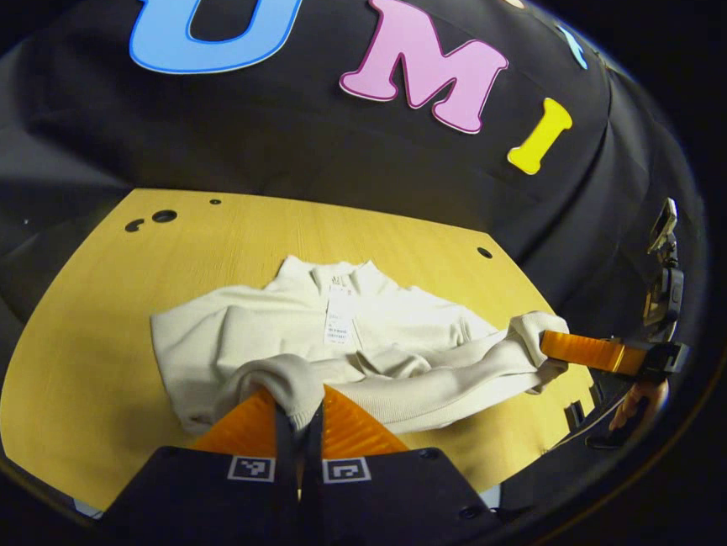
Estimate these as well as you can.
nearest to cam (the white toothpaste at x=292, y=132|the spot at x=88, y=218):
No white toothpaste visible
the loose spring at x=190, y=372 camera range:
Loose spring not found
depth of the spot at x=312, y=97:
15.2 inches
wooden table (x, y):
x=86, y=339
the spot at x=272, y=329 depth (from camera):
13.2 inches
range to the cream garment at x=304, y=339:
13.5 inches
